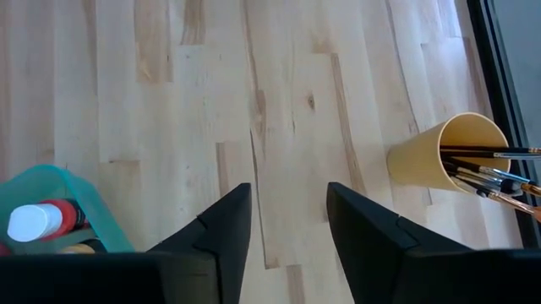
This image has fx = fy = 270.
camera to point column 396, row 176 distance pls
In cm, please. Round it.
The camera is 35 cm from point column 396, row 176.
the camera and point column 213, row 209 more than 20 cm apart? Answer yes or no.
no
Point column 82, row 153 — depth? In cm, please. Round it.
31 cm, roughly.
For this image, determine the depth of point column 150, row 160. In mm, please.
That's 319 mm.
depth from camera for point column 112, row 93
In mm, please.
Somewhere near 324 mm.
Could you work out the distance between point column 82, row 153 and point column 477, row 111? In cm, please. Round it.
Around 53 cm.
